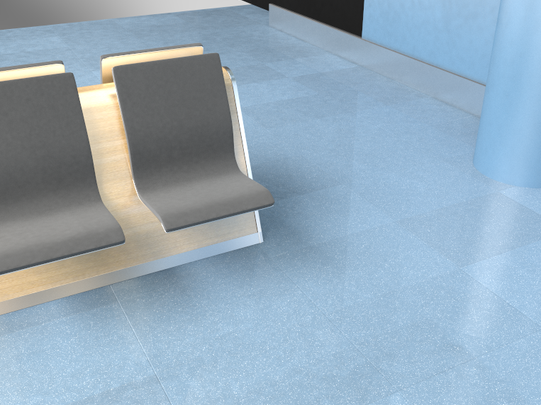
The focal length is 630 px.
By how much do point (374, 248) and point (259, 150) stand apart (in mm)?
1333

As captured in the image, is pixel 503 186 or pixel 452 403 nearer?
pixel 452 403

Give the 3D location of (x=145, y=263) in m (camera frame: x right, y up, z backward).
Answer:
(-0.57, -0.28, -2.87)

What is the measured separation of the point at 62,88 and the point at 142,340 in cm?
107

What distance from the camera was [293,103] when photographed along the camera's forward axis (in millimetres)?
4925

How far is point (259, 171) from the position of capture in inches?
151

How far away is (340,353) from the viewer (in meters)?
2.41

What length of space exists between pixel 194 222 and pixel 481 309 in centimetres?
126

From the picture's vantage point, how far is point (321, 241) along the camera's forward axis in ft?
10.3

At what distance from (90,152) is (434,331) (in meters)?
1.60

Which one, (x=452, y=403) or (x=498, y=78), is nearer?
(x=452, y=403)

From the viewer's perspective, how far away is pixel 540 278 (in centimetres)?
284

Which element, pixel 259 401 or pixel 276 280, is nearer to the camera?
pixel 259 401

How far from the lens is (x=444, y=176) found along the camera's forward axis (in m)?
3.78

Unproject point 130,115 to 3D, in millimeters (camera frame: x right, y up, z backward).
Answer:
(-600, 373, -2713)

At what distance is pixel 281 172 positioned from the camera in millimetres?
3831

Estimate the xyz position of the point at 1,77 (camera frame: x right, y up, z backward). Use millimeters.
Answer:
(-1130, 526, -2662)

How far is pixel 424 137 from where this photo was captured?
4312mm

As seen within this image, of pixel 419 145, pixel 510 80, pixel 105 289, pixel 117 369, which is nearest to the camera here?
pixel 117 369

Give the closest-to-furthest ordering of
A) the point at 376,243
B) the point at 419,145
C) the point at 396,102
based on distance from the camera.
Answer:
the point at 376,243, the point at 419,145, the point at 396,102

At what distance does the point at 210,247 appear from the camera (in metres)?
3.00

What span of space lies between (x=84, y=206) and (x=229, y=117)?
767mm

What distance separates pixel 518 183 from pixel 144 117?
2.20m
